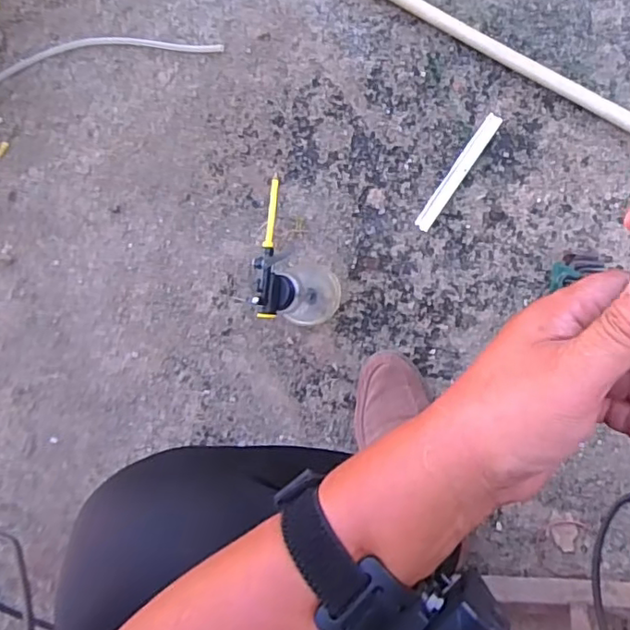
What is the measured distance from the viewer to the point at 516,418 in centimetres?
24.7

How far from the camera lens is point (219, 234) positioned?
87.2 cm

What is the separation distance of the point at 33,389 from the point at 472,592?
0.907 meters

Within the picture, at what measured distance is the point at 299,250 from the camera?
0.821m

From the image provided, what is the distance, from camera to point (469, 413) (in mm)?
264

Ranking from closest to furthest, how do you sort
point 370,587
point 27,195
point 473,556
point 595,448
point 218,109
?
point 370,587
point 595,448
point 473,556
point 218,109
point 27,195

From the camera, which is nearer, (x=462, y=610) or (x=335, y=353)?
(x=462, y=610)

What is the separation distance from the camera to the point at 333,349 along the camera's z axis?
81.5 centimetres

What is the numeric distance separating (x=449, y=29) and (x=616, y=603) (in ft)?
2.335

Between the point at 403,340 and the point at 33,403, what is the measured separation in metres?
0.620

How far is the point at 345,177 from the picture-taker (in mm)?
786

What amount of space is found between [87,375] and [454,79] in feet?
2.316

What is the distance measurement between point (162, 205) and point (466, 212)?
0.449 meters

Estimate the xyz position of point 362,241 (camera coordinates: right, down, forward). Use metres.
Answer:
(0.068, -0.102, 0.788)

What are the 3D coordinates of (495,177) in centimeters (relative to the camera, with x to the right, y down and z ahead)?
(23.2, -17.6, 70.6)

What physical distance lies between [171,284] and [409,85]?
0.450 metres

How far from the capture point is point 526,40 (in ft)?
2.202

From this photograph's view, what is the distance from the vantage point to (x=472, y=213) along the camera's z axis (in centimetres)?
72.4

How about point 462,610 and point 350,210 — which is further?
point 350,210

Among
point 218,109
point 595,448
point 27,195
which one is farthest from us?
point 27,195

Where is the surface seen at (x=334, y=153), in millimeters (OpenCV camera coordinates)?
(30, -223, 787)

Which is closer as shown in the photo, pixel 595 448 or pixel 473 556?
pixel 595 448

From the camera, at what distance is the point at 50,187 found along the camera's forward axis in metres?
0.966
